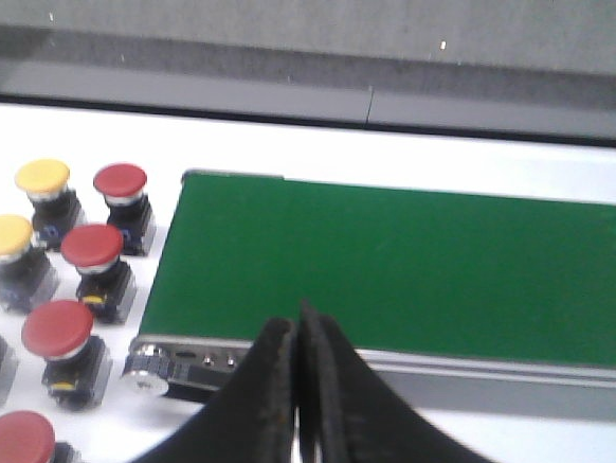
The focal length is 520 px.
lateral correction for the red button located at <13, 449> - Left
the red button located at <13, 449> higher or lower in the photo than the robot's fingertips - Lower
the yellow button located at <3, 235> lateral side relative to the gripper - Left
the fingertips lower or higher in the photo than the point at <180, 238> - Lower
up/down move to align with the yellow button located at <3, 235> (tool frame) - 53mm down
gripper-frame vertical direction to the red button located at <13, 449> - Down
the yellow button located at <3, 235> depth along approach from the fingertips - 233mm
